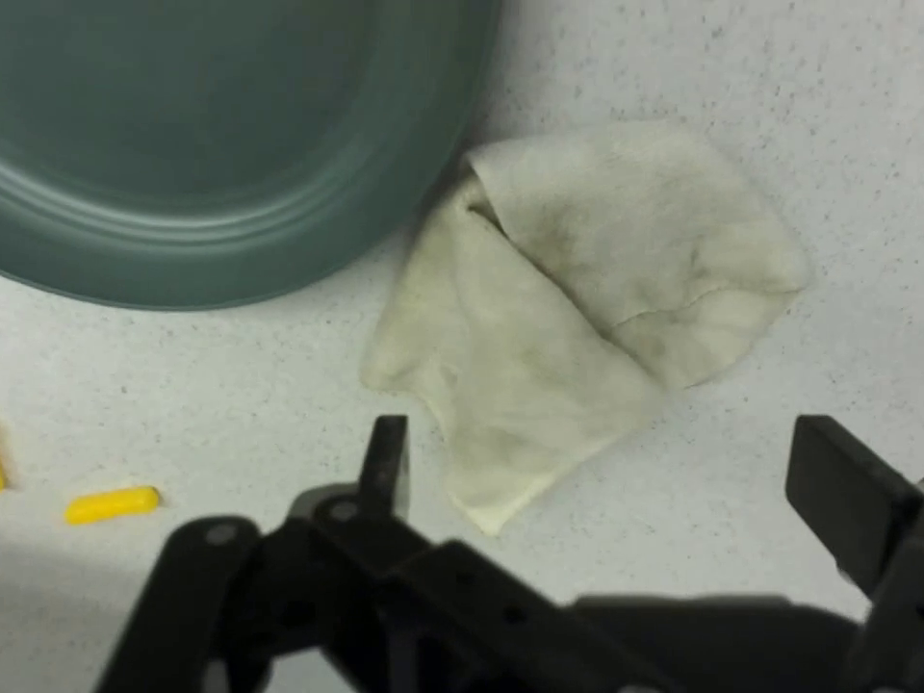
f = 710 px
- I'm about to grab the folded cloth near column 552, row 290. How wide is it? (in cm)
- 17.5 centimetres
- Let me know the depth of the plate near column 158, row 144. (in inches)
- 10.8 inches
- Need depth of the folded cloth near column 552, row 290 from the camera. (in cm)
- 28.7 centimetres
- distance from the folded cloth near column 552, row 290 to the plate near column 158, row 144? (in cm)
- 16.5 centimetres
